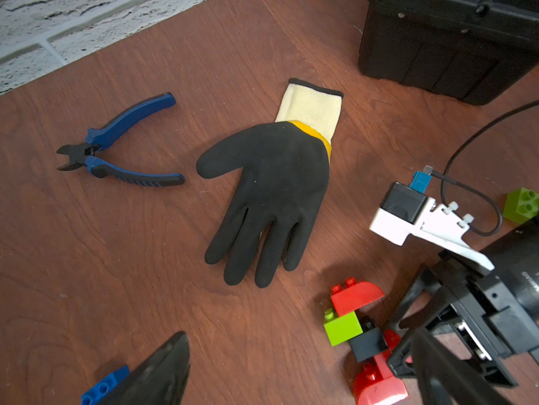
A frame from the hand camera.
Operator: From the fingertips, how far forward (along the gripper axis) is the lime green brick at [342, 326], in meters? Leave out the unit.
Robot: 0.081
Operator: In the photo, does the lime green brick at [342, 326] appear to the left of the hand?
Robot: no
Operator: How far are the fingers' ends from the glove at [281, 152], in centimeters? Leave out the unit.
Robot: 21.1
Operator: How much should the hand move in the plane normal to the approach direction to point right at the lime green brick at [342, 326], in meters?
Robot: right: 0.037, then down: 0.101
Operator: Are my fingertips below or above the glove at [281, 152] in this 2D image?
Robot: below
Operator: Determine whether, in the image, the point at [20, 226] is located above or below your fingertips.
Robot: above
